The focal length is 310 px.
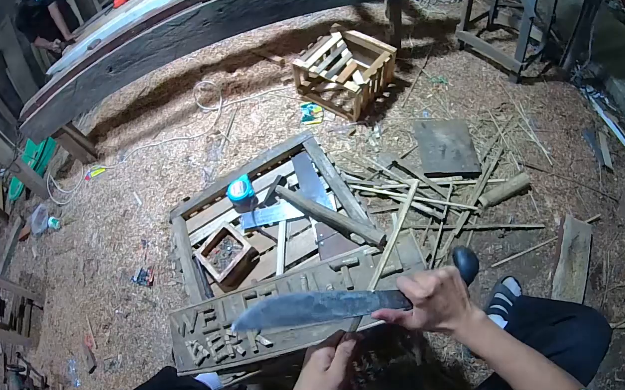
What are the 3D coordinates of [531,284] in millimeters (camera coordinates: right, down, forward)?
(676, 284, 752)

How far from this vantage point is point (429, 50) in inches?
52.47

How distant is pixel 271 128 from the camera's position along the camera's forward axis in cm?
124.0

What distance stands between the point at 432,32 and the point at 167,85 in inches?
56.36

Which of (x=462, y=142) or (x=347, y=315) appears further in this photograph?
(x=462, y=142)

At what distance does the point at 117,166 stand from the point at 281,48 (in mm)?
1063

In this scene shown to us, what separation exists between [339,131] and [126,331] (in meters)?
1.180

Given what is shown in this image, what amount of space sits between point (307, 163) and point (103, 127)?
153.0cm

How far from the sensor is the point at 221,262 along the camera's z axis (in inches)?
23.15

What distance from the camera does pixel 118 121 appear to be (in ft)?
4.885

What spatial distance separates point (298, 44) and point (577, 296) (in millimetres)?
1546

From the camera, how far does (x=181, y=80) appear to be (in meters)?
1.438

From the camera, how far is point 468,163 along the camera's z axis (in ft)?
3.094

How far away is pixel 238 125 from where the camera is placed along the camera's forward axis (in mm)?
1287

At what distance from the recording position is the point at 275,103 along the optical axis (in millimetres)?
1301

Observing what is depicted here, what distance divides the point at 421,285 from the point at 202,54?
157.0 centimetres

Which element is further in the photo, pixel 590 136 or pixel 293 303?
pixel 590 136

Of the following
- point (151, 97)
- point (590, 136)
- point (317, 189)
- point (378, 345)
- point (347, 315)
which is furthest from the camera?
point (151, 97)

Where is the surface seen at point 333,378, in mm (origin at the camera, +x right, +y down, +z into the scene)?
(19, 224, 327)

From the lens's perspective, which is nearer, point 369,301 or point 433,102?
point 369,301

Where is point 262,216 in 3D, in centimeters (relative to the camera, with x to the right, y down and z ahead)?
(-10.2, 4.2, 61.6)

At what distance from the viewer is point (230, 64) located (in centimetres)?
132.0

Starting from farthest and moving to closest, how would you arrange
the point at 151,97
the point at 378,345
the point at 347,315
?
the point at 151,97, the point at 378,345, the point at 347,315
